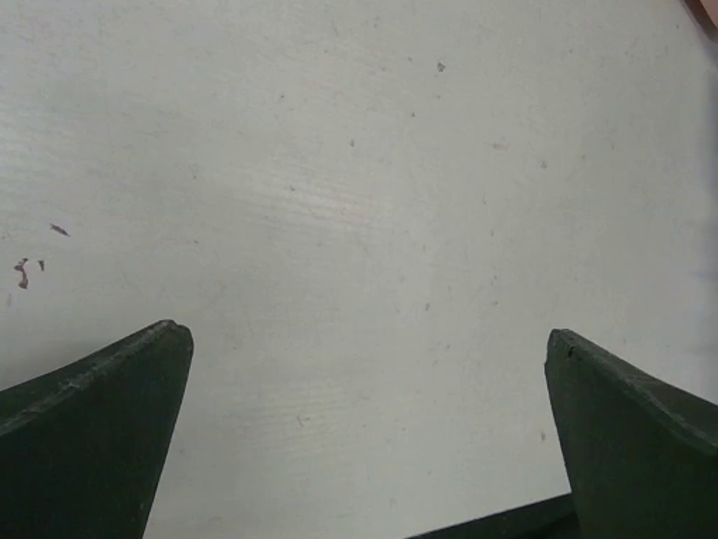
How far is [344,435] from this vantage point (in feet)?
0.84

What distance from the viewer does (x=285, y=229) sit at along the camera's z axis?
23.7 cm

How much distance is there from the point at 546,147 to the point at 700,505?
0.30 m

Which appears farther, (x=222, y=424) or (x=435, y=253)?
(x=435, y=253)

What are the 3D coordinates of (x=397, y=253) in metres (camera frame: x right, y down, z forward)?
(0.018, -0.007, 0.274)

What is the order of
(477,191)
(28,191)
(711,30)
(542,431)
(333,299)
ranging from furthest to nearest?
(711,30) → (542,431) → (477,191) → (333,299) → (28,191)

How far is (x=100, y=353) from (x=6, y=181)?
8.8 cm

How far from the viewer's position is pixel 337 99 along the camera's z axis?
0.25 meters

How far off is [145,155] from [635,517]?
0.17 meters

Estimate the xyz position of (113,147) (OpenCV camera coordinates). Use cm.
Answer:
(-7.8, -3.9, 19.7)

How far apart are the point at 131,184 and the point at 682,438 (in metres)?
0.17

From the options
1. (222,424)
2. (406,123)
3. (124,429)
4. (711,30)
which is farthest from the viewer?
(711,30)

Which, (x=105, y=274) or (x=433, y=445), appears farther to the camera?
(x=433, y=445)

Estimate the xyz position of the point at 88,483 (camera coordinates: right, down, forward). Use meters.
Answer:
(-0.045, 0.035, 0.103)

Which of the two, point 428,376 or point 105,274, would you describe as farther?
point 428,376

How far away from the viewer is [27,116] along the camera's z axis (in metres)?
0.18

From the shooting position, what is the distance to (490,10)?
31.4 cm

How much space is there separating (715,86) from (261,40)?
1.454 ft

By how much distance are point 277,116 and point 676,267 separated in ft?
1.18

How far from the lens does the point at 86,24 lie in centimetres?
19.1

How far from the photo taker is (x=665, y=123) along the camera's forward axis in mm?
443

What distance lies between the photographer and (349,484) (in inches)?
10.17

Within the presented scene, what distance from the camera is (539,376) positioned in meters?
0.34
